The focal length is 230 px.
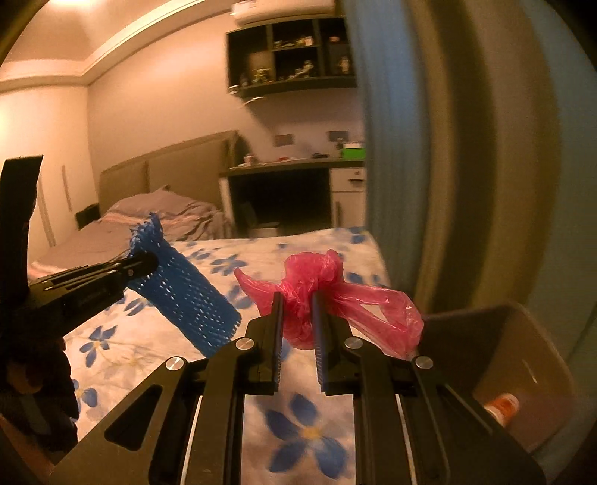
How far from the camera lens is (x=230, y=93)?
1389 mm

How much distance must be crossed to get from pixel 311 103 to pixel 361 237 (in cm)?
157.2

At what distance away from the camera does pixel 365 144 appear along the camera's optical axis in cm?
114.9

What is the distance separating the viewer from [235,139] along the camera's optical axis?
1.69 m

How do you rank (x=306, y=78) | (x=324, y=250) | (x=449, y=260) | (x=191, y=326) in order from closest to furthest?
(x=191, y=326) < (x=449, y=260) < (x=324, y=250) < (x=306, y=78)

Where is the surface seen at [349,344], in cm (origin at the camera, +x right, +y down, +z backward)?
(1.8, 3.5, -7.3)

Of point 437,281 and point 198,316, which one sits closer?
point 198,316

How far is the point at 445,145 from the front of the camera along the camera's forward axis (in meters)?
0.31

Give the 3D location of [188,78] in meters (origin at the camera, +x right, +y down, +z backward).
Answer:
(-1.025, -1.553, -1.557)

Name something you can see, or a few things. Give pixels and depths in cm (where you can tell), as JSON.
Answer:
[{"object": "orange-capped bottle", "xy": [502, 407]}, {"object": "brown bin", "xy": [522, 358]}, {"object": "crumpled pink plastic bag", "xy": [317, 280], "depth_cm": 13.0}]

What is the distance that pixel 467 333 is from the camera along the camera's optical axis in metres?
0.26

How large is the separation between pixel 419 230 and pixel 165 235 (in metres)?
1.30

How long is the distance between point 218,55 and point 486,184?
2247 mm

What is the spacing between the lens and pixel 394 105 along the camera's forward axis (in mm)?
586

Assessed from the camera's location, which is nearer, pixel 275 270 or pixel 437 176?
pixel 437 176

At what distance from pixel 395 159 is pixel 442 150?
1.223ft

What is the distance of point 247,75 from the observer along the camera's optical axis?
1476mm

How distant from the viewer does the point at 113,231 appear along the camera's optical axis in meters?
1.38
